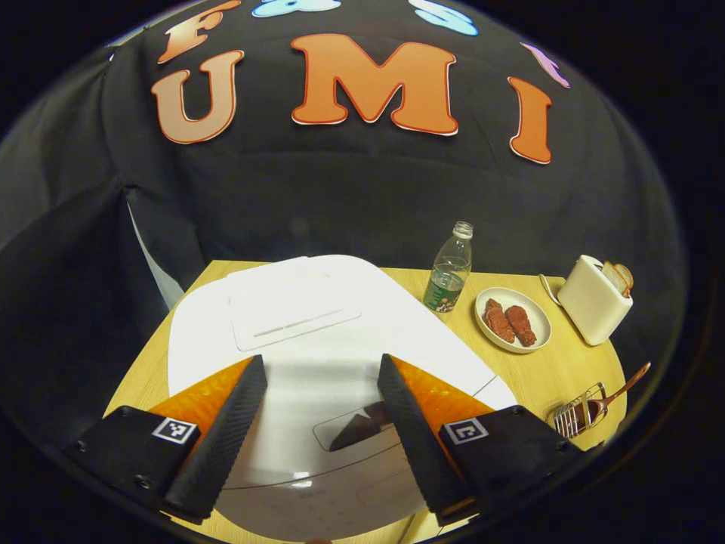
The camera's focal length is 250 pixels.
Operator: In the actual world, the spot at pixel (357, 427) is how far from the spot at pixel (319, 325)?
Robot: Approximately 95 millimetres.
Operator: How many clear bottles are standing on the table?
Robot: Just one
Operator: Point (413, 338) is it farther from camera than point (202, 198)? True or false?
Robot: False.
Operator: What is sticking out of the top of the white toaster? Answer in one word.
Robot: Bread
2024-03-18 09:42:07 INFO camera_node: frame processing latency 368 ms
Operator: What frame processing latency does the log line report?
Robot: The log line reports a frame processing latency of 368 ms.
Operator: Looking at this photo, what's the depth of the spot at pixel (357, 427)?
Robot: Approximately 115 millimetres.
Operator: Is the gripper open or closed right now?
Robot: It is open
Operator: Distance of point (437, 340) from the lens?
Robot: Approximately 175 millimetres.
